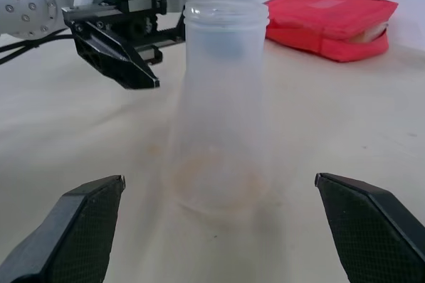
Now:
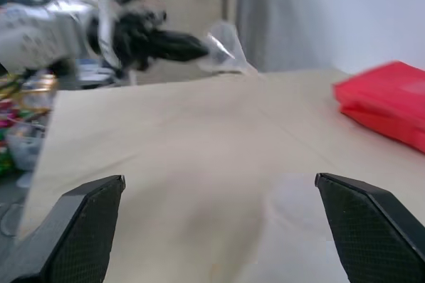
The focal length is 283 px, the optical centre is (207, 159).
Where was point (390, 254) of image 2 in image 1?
on the gripper
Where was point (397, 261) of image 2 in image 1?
on the gripper
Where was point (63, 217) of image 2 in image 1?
on the gripper
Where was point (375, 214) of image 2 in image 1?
on the gripper
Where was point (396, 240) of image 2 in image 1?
on the gripper
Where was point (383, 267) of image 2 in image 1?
on the gripper
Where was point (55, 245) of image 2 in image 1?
on the gripper
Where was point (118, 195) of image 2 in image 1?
on the gripper
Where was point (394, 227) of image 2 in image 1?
on the gripper
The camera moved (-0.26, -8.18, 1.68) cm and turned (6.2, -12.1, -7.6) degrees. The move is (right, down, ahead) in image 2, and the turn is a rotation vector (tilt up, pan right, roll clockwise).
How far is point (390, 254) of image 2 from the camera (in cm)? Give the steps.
Same point in image 1: it moves with the camera, so can't triangulate
Depth by eye: about 6.5 cm
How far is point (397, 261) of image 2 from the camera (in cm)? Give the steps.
Same point in image 1: it moves with the camera, so can't triangulate
Depth by eye: about 6.3 cm
